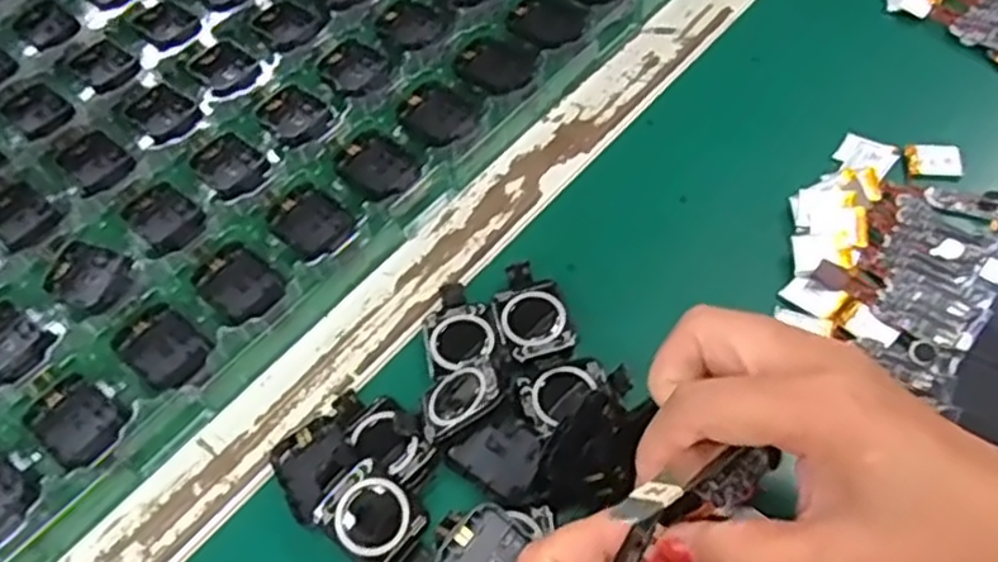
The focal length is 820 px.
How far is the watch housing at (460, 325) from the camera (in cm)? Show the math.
Edge pixels: (449, 282), (449, 373)
True size ≈ 4.1 cm
Size in the image = 373 - 282 = 91 px
Distance from the camera = focal length · true size / size in the image = 820 · 4.1 / 91 = 36.9 cm
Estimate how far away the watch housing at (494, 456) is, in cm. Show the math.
Edge pixels: (445, 457), (541, 457)
True size ≈ 4.0 cm
Size in the image = 541 - 445 = 96 px
Distance from the camera = focal length · true size / size in the image = 820 · 4.0 / 96 = 34.2 cm
